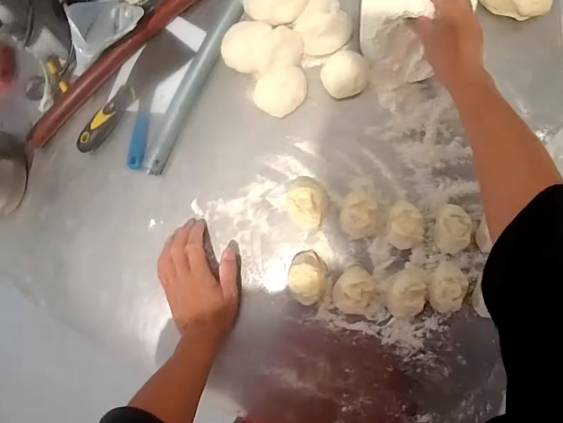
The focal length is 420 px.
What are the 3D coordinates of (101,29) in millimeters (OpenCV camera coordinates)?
(-261, -258, 525)

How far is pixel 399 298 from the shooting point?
1.542 feet

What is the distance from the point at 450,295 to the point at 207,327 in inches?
11.27

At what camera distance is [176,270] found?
0.485m

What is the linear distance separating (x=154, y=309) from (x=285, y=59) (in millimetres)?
358

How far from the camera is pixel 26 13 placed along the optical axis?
1.380 feet

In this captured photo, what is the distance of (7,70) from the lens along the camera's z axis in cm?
53.2

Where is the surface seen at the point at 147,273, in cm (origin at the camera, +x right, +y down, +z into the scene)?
(-17.5, 8.1, 52.9)

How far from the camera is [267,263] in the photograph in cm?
51.6

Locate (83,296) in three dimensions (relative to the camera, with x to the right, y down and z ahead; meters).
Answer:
(-0.278, 0.121, 0.538)

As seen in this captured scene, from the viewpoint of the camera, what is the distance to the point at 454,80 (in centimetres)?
38.0

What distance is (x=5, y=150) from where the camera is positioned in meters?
0.502

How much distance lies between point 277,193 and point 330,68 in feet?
0.549

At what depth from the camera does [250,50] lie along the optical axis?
479mm

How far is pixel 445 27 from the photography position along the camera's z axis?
1.252 feet
